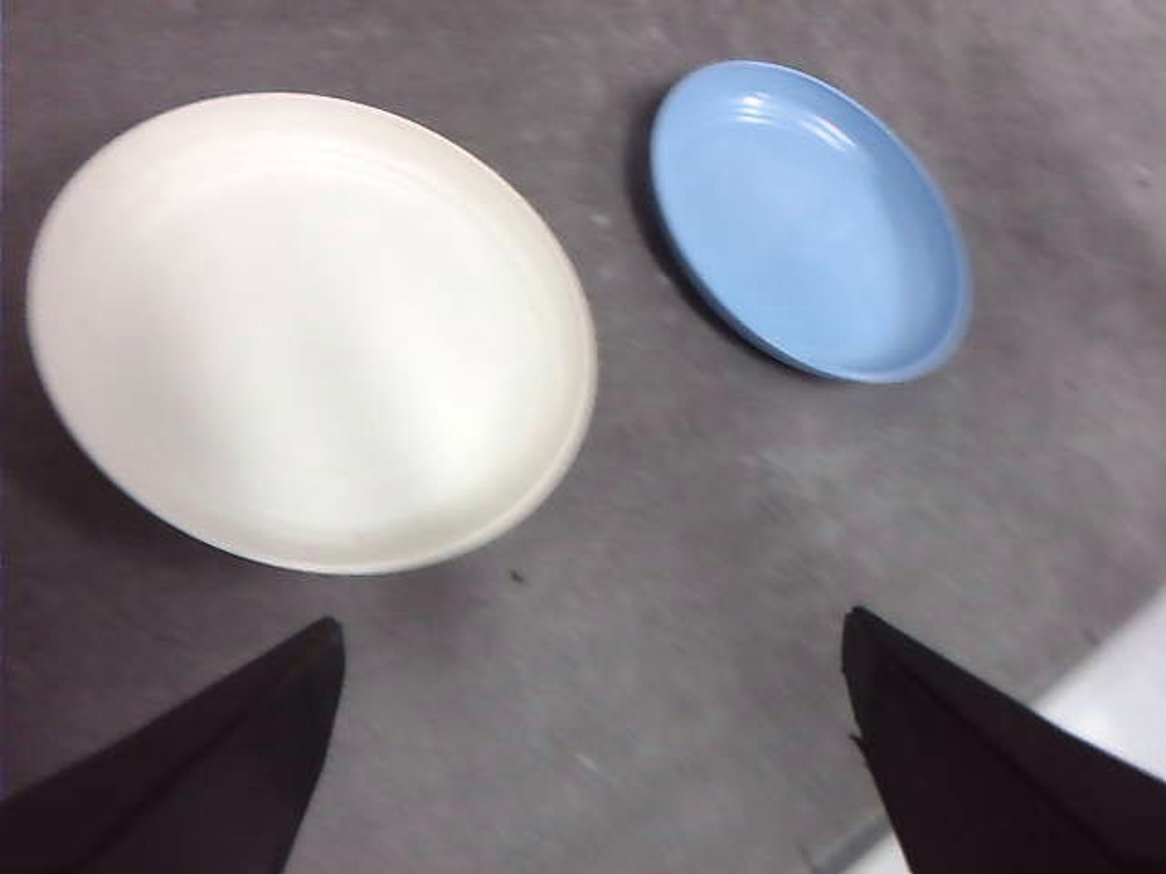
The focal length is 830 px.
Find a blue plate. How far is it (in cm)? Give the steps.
Position in the image: (809, 217)
Edges: (669, 89), (941, 361)
Apparent size = √((941 - 669)² + (361 - 89)²) = 385 px
True size ≈ 20.7 cm
Depth = focal length · true size / apparent size = 830 · 20.7 / 385 = 44.6 cm
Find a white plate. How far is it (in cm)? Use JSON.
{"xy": [310, 328], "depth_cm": 33.3}
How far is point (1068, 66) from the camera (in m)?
0.682
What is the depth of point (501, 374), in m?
0.359
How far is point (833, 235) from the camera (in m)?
0.482
